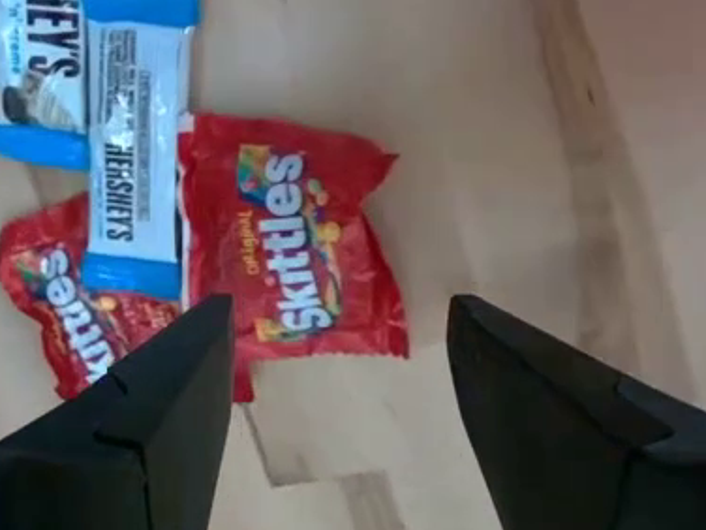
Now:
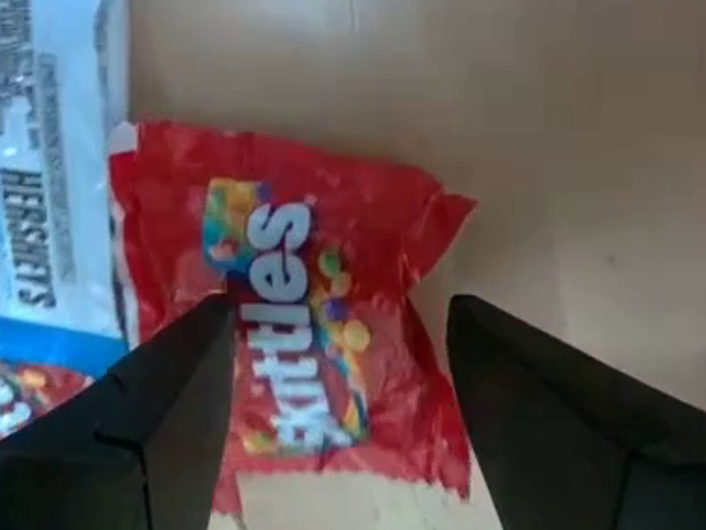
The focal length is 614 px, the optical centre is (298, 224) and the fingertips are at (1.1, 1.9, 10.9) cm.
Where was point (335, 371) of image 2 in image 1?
[319, 260]
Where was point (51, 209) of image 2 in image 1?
[137, 169]
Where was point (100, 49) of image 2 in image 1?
[177, 69]
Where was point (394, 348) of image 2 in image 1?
[356, 241]
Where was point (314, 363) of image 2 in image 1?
[307, 256]
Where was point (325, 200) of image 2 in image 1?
[311, 152]
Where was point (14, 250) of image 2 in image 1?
[107, 200]
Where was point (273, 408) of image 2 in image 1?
[280, 294]
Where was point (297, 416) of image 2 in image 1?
[296, 298]
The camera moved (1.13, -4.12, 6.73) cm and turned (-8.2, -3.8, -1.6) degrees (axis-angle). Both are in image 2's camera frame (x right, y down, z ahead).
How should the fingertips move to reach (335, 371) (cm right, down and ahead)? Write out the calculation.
Same point in image 1: (319, 260)
Lens distortion: small
Corrected for the turn = (319, 260) rotated by (8.2, 3.8, 1.6) degrees = (360, 173)
Disparity in y = 173 − 371 = -198 px
Pixels from centre = 173 − 224 = -51 px
Depth = (focal length × move down − pixels from centre × move ahead) ÷ disparity = (614 × (-4.12) − (-51) × 6.73) ÷ (-198) = (-2529.68 − (-343.23)) ÷ (-198) = -2186.45 ÷ (-198) = 11.0 cm
Right of the camera = (x − centre x) × depth ÷ focal length = (335 − 298) × 11.0 ÷ 614 = 0.7 cm
Down from the camera = (y − centre y) × depth ÷ focal length = (371 − 224) × 11.0 ÷ 614 = 2.6 cm
Offset = (right, down, depth) − fingertips = (0.7, 2.6, 11.0) − (1.1, 1.9, 10.9) = (-0.4, 0.7, 0.1) cm
If I closed now, would that point be between the fingertips? yes
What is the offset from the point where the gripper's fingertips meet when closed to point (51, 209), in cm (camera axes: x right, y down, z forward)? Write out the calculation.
Same point in image 1: (137, 169)
Lens distortion: small
Corrected for the turn = (137, 169) rotated by (8.2, 3.8, 1.6) degrees = (179, 76)
Disparity in y = 76 − 209 = -133 px
Pixels from centre = 76 − 224 = -148 px
Depth = (focal length × move down − pixels from centre × move ahead) ÷ disparity = (614 × (-4.12) − (-148) × 6.73) ÷ (-133) = (-2529.68 − (-996.04)) ÷ (-133) = -1533.64 ÷ (-133) = 11.5 cm
Right of the camera = (x − centre x) × depth ÷ focal length = (51 − 298) × 11.5 ÷ 614 = -4.6 cm
Down from the camera = (y − centre y) × depth ÷ focal length = (209 − 224) × 11.5 ÷ 614 = -0.3 cm
Offset = (right, down, depth) − fingertips = (-4.6, -0.3, 11.5) − (1.1, 1.9, 10.9) = (-5.7, -2.2, 0.6) cm
If I closed now, would that point be between the fingertips? no
